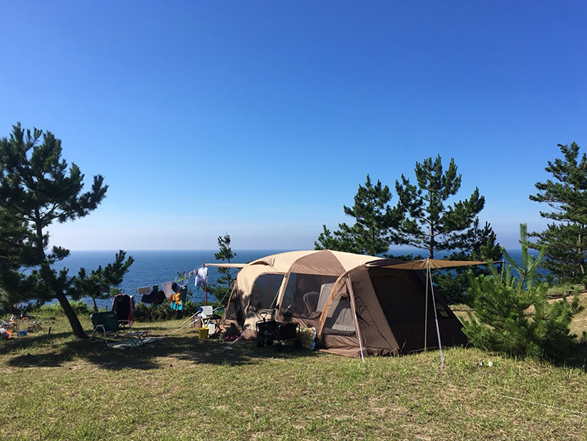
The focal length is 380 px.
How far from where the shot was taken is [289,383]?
5.76 m

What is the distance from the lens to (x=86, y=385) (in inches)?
237

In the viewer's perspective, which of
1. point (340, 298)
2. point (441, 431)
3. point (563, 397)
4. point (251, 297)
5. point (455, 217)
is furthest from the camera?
point (455, 217)

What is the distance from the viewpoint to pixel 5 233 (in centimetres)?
967

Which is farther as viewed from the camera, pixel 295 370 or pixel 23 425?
pixel 295 370

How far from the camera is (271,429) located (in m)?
4.25

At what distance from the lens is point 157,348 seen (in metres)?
8.88

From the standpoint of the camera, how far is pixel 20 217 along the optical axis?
993 centimetres

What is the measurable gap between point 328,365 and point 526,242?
4.03 metres

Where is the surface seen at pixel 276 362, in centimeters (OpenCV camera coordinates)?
(-32, 273, 739)

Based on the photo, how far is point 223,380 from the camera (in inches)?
239

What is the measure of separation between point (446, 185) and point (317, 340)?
1298cm

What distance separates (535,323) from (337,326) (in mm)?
3862

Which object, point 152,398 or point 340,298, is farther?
point 340,298

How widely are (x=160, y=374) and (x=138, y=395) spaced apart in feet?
3.76

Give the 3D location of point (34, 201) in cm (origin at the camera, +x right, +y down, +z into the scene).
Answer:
(-635, -46, 940)

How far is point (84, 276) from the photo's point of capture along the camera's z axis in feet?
32.1

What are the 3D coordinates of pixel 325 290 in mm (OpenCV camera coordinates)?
(773, 1659, 9117)

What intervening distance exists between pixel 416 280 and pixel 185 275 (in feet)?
27.4

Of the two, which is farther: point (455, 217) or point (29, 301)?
point (455, 217)

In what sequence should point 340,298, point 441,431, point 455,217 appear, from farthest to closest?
point 455,217, point 340,298, point 441,431

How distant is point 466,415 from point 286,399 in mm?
2213

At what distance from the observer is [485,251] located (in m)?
16.3
